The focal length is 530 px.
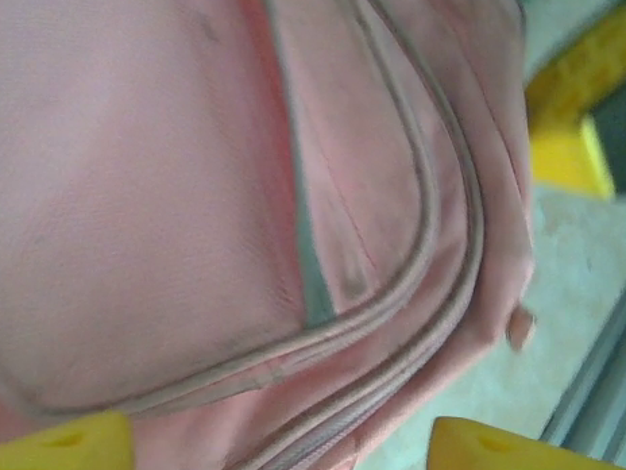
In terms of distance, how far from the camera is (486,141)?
189 mm

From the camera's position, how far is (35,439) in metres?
0.076

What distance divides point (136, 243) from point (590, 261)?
32.3 cm

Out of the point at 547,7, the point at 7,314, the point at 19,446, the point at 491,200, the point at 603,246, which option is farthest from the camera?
the point at 547,7

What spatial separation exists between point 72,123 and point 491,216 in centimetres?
14.0

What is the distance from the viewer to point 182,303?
0.155m

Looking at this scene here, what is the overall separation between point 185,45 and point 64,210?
2.95 inches

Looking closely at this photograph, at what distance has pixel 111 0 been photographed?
0.181 meters

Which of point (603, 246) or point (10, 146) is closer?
point (10, 146)

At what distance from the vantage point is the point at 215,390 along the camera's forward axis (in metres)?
0.147

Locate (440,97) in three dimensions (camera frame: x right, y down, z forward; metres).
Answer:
(0.045, -0.049, 0.194)

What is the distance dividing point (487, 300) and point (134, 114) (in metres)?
0.130

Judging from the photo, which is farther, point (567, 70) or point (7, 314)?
point (567, 70)

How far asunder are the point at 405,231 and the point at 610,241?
0.912 ft

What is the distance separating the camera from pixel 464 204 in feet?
0.608

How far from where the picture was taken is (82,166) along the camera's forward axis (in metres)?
0.160

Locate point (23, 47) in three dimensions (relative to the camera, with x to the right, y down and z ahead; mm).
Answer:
(-92, -60, 164)

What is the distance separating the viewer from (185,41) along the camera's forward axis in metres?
0.188

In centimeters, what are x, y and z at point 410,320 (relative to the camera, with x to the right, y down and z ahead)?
(3.0, 2.7, 16.7)

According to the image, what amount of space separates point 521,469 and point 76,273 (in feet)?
0.410

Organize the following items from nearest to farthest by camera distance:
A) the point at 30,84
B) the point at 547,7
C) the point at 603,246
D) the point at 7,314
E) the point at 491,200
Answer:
the point at 7,314, the point at 30,84, the point at 491,200, the point at 603,246, the point at 547,7

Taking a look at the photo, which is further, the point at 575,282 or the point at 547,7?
the point at 547,7

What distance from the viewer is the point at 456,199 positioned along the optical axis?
0.606 ft
